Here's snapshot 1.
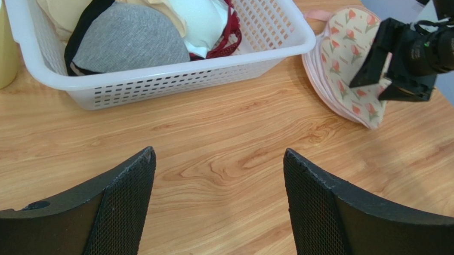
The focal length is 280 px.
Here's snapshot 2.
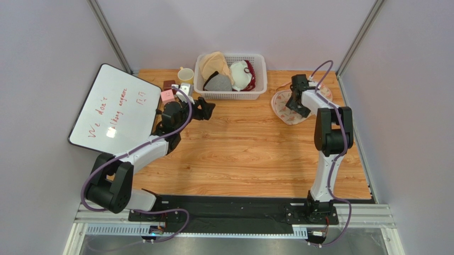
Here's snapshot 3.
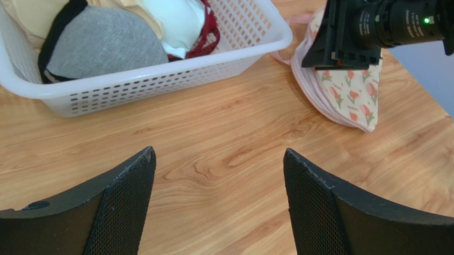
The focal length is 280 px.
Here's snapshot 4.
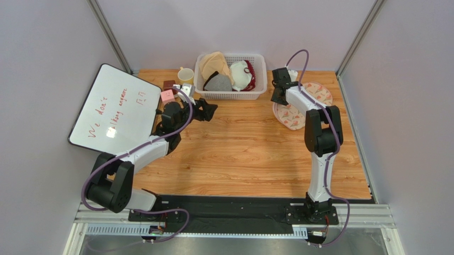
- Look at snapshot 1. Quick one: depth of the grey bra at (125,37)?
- That's 0.318 m.
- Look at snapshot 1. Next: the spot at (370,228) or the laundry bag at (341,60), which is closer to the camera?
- It's the spot at (370,228).
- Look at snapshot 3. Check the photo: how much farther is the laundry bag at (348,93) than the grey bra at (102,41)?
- 0.170 m more distance.
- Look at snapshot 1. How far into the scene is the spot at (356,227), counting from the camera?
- Close to 0.072 m.
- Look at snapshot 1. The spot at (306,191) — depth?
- Roughly 0.112 m.
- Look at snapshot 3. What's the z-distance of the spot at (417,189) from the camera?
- 0.467 m, roughly.
